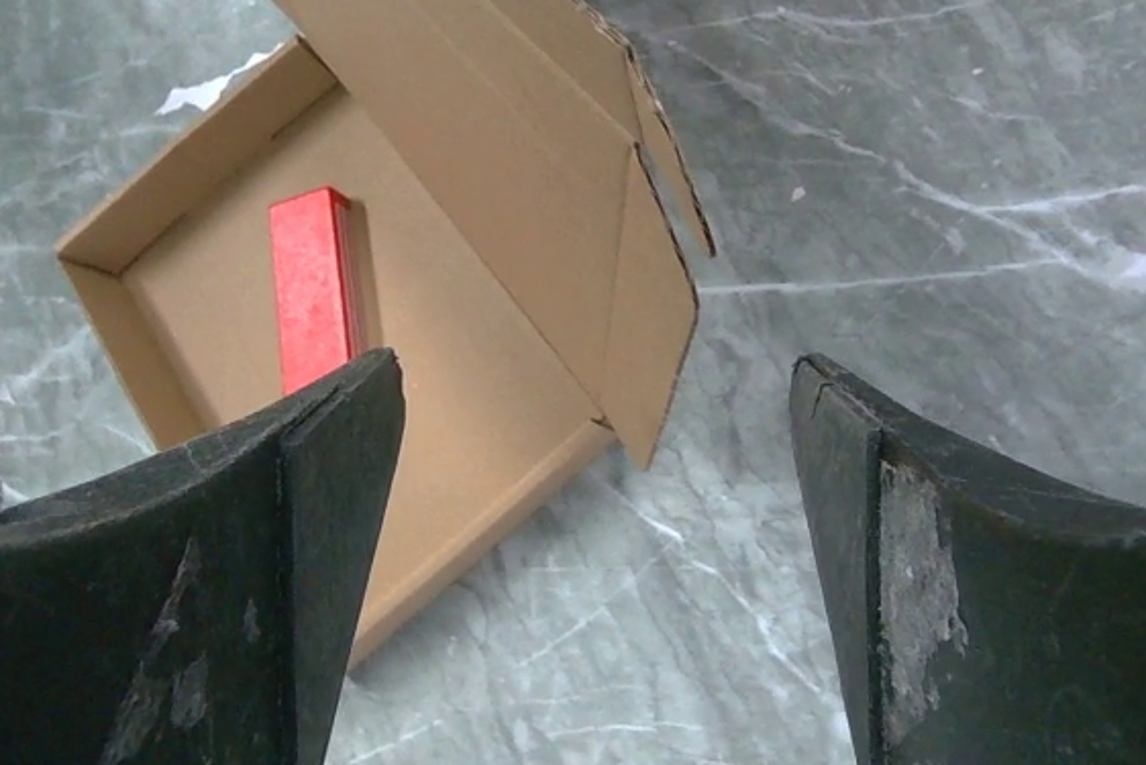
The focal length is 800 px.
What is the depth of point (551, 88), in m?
0.140
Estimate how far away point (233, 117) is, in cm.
32.4
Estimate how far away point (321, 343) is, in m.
0.296
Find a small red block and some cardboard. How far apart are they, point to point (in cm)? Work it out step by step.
Small red block: at (310, 225), depth ≈ 30.9 cm
Cardboard: at (486, 125), depth ≈ 18.6 cm
Gap in the image plane ≈ 9.1 cm
Depth gap = 30.9 - 18.6 = 12.3 cm
Straight-line distance = √(gap in the image plane² + depth gap²) = √(9.1² + 12.3²) = 15.3 cm
